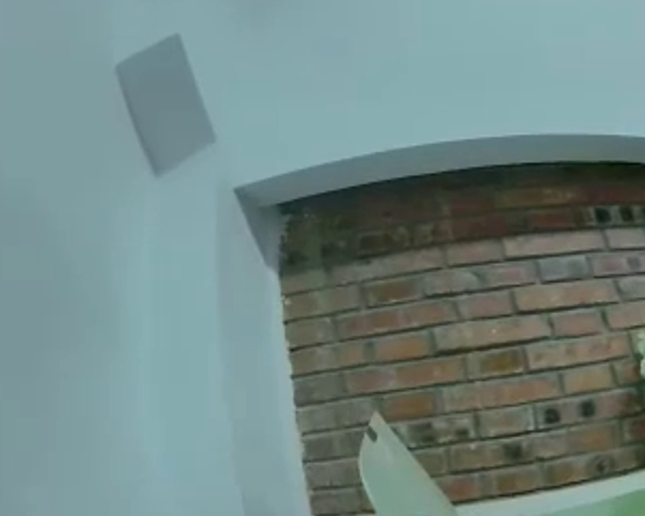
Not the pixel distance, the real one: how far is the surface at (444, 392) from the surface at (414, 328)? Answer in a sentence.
That's roughly 13.7 centimetres.
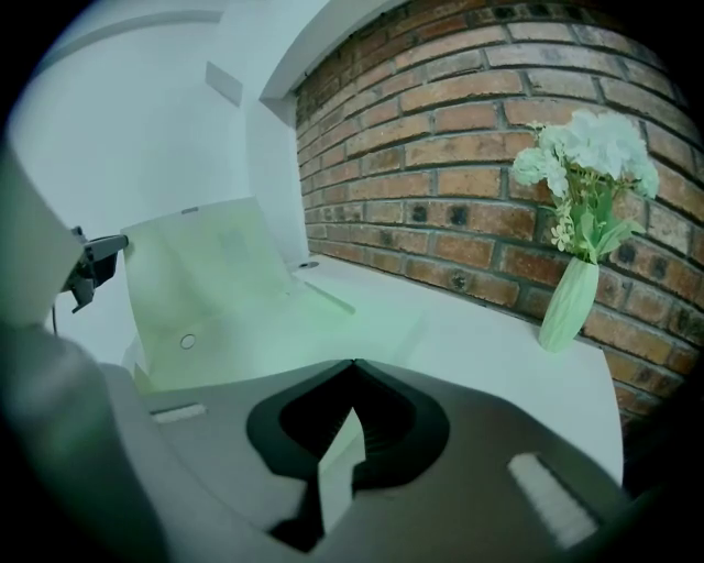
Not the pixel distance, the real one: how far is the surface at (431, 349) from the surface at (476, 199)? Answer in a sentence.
That's roughly 24.1 centimetres.
